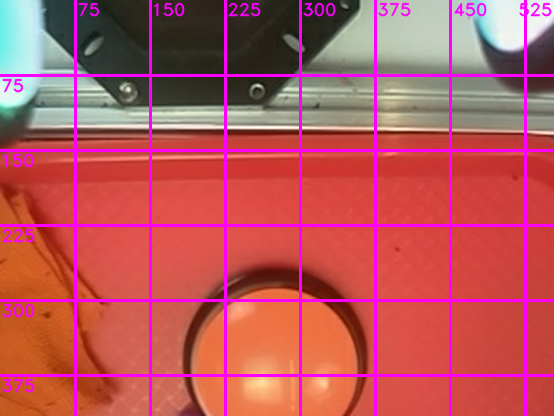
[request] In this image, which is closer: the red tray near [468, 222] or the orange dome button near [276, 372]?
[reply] the orange dome button
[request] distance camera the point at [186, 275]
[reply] about 28.1 centimetres
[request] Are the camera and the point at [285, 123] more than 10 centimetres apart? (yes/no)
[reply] yes
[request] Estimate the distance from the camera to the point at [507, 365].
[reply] about 28.4 centimetres
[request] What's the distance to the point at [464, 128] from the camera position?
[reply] about 28.8 centimetres
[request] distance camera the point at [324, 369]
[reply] about 25.1 centimetres
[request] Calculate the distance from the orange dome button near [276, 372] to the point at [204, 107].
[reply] about 12.7 centimetres
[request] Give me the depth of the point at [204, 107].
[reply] about 27.9 centimetres
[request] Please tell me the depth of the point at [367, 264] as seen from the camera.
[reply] about 28.4 centimetres
